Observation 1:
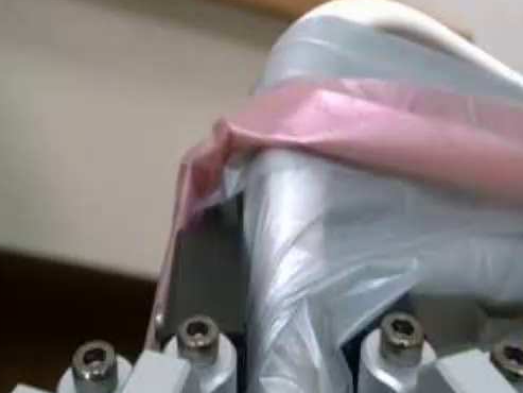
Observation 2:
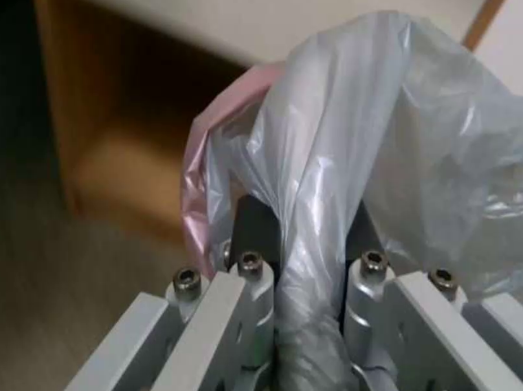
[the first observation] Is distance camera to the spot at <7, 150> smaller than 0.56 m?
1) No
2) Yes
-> 2)
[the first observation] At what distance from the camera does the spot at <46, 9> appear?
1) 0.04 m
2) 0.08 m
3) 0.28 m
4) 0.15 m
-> 3)
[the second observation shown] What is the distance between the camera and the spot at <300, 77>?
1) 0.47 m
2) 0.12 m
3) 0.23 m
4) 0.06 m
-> 2)
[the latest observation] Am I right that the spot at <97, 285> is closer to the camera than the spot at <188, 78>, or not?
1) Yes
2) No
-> 1)
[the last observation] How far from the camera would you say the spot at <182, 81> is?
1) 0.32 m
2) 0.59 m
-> 2)
